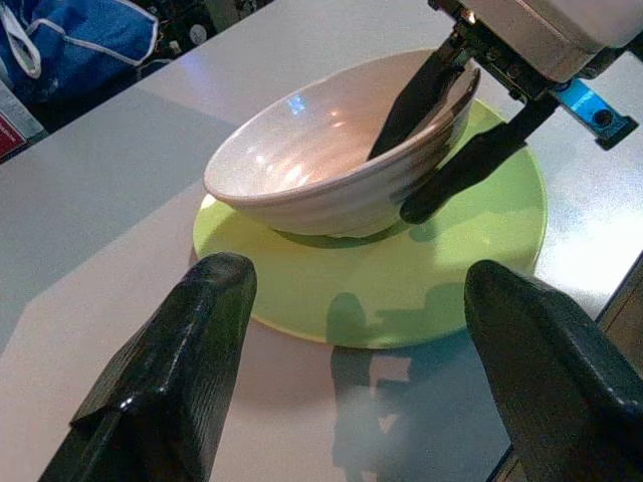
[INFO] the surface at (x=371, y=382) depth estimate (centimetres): 20
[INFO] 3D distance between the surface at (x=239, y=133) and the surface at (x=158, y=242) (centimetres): 12
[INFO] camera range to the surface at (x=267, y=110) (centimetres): 28
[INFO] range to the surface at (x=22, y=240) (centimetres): 40
